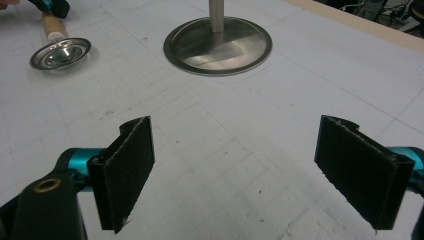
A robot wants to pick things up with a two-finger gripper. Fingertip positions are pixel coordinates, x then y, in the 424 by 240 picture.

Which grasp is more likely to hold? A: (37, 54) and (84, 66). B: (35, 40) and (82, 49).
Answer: A

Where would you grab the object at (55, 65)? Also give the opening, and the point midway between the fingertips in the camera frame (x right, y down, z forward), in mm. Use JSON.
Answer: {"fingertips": [[27, 71], [97, 45]], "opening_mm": 90, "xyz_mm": [-197, -83, 289]}

